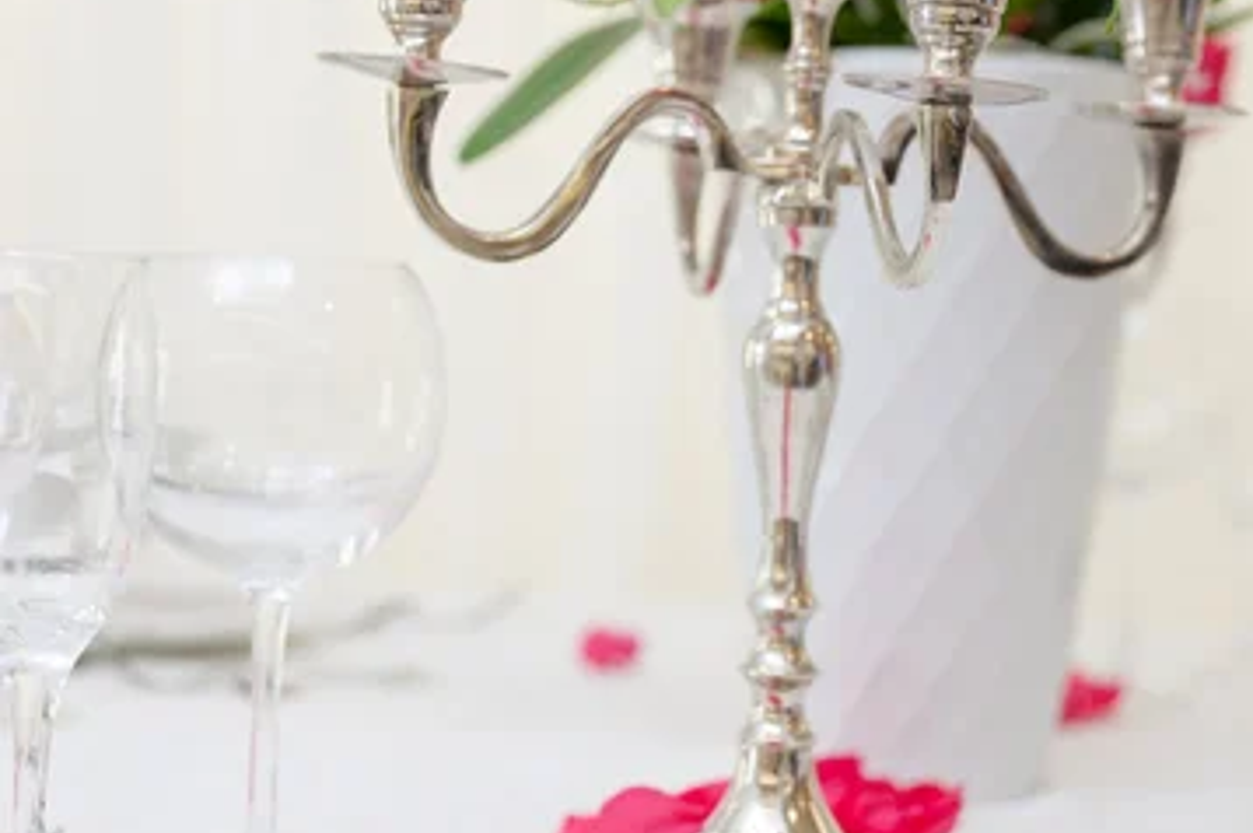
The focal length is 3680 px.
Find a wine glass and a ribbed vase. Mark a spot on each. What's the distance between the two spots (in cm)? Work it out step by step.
Wine glass: at (285, 491), depth ≈ 85.0 cm
Ribbed vase: at (967, 449), depth ≈ 106.7 cm
Difference across the image ≈ 17.4 cm
Depth difference = 106.7 − 85.0 = 21.7 cm
Straight-line distance = √(difference across the image² + depth difference²) = √(17.4² + 21.7²) = 27.8 cm
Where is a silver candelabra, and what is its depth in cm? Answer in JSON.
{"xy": [796, 180], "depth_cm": 86.2}
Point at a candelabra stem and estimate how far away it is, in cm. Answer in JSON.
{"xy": [789, 512], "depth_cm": 87.0}
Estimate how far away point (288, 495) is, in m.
0.850
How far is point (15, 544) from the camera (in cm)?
78.0
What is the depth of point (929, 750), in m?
1.081
